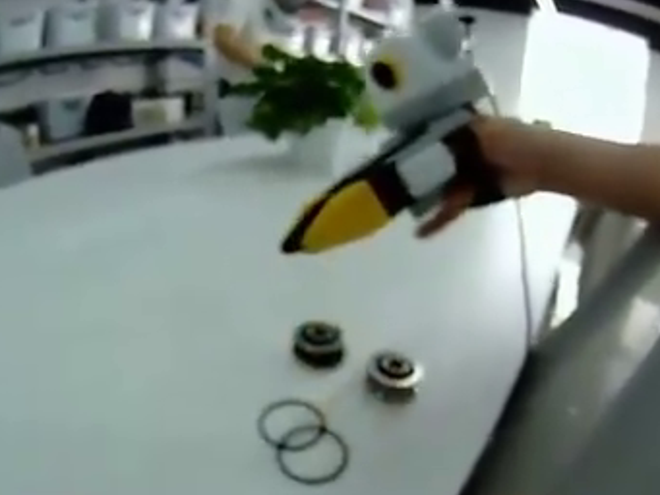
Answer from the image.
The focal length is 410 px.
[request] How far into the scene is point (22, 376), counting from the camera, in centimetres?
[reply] 25.2 centimetres
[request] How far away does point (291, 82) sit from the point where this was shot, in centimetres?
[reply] 87.5 centimetres
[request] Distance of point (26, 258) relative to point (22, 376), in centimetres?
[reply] 27.7 centimetres
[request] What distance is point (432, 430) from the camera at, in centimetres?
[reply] 25.6 centimetres
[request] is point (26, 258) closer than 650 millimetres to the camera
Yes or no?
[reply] yes
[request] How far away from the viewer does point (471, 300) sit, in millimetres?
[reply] 439 millimetres
